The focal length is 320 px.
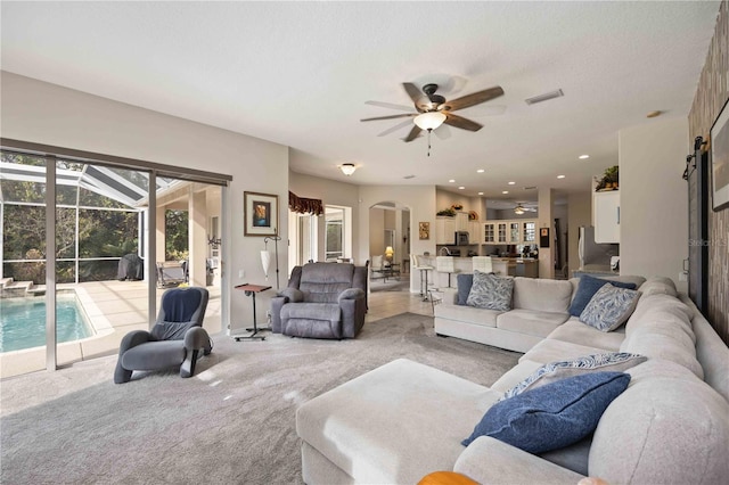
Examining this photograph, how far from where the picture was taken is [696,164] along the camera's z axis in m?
2.55

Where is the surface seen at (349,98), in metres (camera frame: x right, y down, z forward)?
(-0.16, -1.53, 3.40)

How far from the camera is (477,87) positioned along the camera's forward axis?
122 inches

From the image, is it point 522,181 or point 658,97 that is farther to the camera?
point 522,181

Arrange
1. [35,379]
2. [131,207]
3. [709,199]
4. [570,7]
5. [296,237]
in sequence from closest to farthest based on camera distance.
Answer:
[570,7] < [709,199] < [35,379] < [131,207] < [296,237]

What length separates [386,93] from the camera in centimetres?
326

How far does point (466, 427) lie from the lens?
1411mm

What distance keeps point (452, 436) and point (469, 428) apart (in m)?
0.11

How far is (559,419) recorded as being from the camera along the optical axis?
3.29 ft

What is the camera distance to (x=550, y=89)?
10.4ft

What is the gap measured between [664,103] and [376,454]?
452 cm

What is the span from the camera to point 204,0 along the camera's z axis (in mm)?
2045

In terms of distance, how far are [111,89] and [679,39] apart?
196 inches

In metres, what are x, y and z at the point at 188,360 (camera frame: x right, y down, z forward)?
(-1.67, 1.12, 3.05)

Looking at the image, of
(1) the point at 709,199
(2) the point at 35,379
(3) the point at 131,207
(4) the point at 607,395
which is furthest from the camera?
(3) the point at 131,207

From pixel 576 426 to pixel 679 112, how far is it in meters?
4.51

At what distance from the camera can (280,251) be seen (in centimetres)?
518

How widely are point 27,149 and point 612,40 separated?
16.9 ft

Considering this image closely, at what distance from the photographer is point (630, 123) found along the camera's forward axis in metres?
4.06

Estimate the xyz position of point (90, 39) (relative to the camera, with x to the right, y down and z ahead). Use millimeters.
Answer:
(-2089, -1550, 2447)

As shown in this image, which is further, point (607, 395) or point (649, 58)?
point (649, 58)

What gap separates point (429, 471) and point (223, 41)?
9.86ft

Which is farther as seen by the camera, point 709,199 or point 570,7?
point 709,199
